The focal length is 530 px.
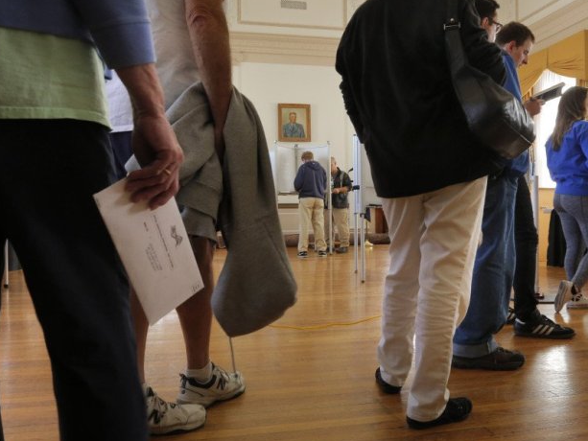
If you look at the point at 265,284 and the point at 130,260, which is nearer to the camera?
the point at 130,260

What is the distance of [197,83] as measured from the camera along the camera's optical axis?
4.25 ft

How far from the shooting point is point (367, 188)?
4.71 m

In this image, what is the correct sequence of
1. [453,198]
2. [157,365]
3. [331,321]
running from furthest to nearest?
[331,321]
[157,365]
[453,198]

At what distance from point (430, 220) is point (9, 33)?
1129 millimetres

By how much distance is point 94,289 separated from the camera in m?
0.66

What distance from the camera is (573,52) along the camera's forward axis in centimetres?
745

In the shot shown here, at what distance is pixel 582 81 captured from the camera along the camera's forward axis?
24.2 ft

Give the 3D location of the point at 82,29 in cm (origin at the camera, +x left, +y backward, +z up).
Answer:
(27, -67, 24)

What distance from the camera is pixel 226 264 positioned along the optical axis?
122 cm

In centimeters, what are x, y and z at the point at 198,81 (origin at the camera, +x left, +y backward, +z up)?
(24, -136, 36)

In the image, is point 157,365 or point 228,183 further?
point 157,365

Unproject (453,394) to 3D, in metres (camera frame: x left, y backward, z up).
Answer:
(-0.50, -1.69, -0.55)

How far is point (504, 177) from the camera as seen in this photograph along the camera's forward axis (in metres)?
1.96

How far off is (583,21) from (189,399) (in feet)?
26.4

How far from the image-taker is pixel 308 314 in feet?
9.91

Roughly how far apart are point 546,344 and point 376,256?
4596 millimetres

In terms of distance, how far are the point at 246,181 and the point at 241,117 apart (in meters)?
0.16

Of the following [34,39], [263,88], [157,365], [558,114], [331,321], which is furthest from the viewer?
[263,88]

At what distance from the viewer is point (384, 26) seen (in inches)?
60.4

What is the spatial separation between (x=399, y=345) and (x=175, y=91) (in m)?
1.01

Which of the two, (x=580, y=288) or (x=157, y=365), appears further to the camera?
(x=580, y=288)

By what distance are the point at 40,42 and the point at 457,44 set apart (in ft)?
3.43
